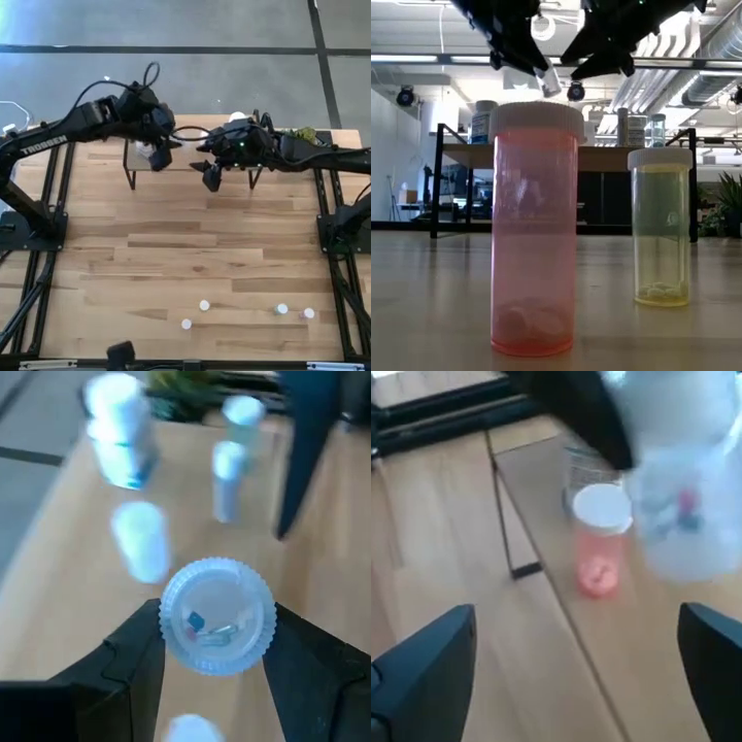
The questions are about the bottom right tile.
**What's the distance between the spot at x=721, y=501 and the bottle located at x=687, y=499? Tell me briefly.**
The 3D distance between the spot at x=721, y=501 and the bottle located at x=687, y=499 comes to 1.2 centimeters.

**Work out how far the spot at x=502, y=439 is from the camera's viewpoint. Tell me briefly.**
The estimated depth of the spot at x=502, y=439 from the camera is 54.7 centimeters.

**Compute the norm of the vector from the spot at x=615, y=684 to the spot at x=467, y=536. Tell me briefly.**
The distance from the spot at x=615, y=684 to the spot at x=467, y=536 is 28.1 centimeters.

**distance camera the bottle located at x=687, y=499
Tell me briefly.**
The estimated depth of the bottle located at x=687, y=499 from the camera is 13.6 centimeters.

